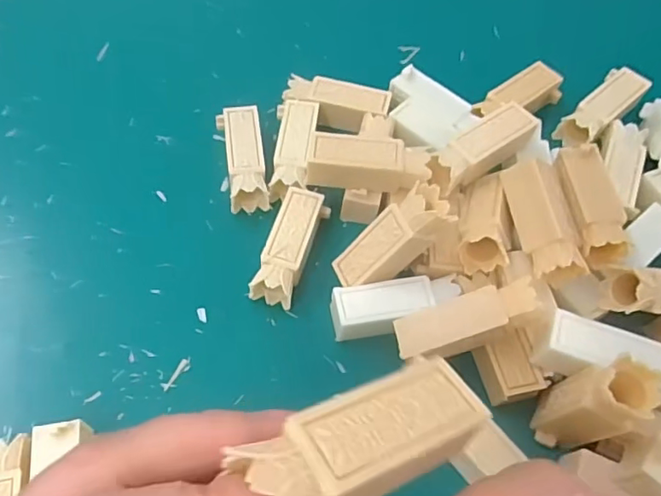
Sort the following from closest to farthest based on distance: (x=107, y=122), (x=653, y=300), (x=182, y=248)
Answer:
(x=653, y=300), (x=182, y=248), (x=107, y=122)

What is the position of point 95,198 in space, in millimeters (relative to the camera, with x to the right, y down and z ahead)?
(-131, -27, 301)

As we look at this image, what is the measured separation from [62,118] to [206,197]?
109 millimetres

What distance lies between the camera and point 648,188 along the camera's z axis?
311mm

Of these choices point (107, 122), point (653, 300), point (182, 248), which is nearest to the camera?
point (653, 300)

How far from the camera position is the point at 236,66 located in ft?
1.190

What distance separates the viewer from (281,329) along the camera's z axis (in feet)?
0.884

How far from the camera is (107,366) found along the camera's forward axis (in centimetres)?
25.1

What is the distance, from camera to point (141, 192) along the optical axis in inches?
12.03

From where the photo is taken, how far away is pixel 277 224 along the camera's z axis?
27.8 centimetres

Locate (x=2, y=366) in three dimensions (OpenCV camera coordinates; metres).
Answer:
(-0.154, 0.055, 0.247)

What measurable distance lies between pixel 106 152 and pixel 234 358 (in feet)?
0.495

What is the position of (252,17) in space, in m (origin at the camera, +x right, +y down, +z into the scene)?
(-0.054, -0.157, 0.387)

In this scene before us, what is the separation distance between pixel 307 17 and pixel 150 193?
0.176 meters

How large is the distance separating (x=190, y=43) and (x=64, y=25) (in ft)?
0.289

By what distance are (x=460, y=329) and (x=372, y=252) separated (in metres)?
0.053

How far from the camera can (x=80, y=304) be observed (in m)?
0.267

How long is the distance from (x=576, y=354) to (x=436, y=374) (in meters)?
0.118

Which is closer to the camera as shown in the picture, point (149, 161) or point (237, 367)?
point (237, 367)

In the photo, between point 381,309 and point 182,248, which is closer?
point 381,309

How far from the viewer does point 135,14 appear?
38.1 cm

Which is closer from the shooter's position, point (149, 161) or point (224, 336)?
point (224, 336)

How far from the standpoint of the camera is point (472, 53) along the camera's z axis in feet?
1.267
